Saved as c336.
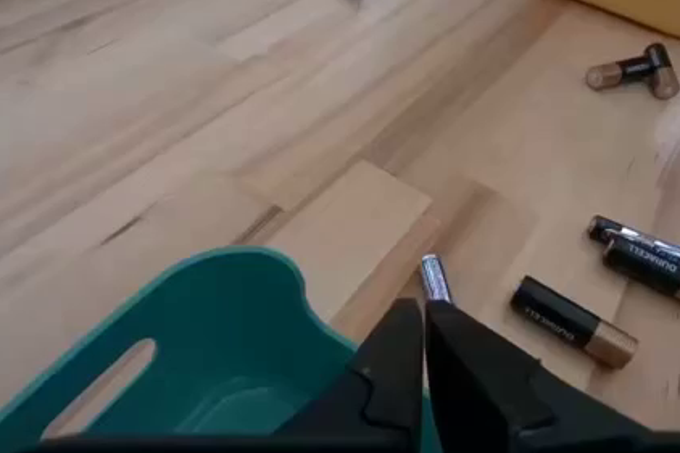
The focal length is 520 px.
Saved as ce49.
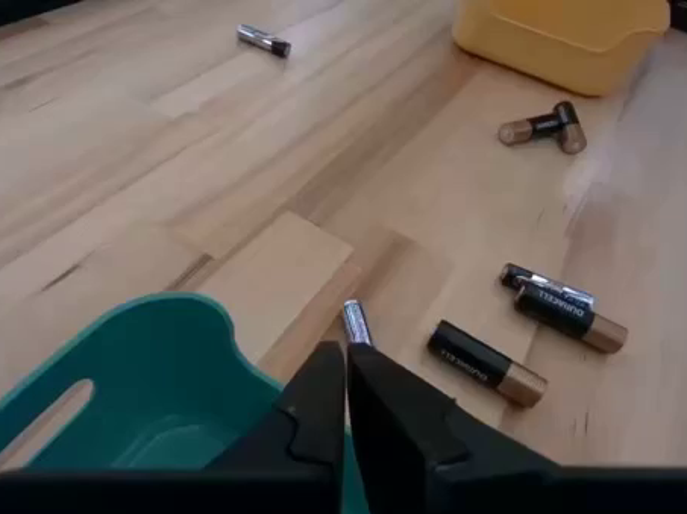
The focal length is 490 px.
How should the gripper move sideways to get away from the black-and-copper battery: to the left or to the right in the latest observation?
left
